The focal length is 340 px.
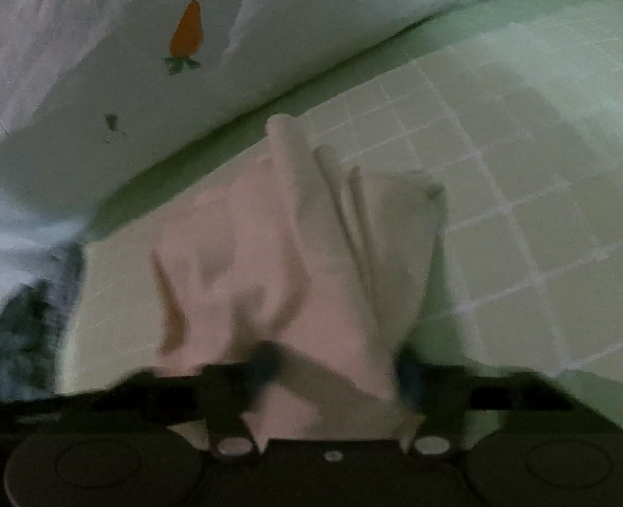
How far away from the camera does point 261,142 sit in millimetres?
291

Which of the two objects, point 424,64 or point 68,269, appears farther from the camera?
point 68,269

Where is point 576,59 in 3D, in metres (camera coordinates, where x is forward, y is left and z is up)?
(0.147, -0.178, 0.137)

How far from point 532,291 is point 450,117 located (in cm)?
12.2

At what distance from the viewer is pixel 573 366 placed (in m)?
0.094

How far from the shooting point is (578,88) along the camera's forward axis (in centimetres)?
14.0

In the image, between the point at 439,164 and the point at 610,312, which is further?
the point at 439,164

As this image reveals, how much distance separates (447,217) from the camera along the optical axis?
15.5 centimetres

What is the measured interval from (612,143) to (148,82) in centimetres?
34.6

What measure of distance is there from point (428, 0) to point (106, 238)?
20.55 inches

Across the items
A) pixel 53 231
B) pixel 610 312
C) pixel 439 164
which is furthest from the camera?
pixel 53 231

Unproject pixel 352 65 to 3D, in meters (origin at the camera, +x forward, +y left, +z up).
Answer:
(0.276, -0.035, 0.174)

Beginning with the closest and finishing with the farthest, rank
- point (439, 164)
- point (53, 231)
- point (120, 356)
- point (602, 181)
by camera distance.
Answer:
point (602, 181) → point (439, 164) → point (120, 356) → point (53, 231)

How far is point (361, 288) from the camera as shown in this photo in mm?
122

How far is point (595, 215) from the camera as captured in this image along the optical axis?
4.40 inches

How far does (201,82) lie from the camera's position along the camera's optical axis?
268 millimetres

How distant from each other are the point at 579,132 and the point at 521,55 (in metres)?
0.088

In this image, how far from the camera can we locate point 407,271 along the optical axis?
0.425ft

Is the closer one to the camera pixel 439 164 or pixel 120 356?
pixel 439 164

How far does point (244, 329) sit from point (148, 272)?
208mm

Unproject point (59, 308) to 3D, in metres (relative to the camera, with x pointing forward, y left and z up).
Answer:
(0.471, 0.453, -0.093)

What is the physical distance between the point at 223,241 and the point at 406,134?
0.419 ft

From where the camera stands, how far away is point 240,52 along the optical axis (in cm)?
24.9
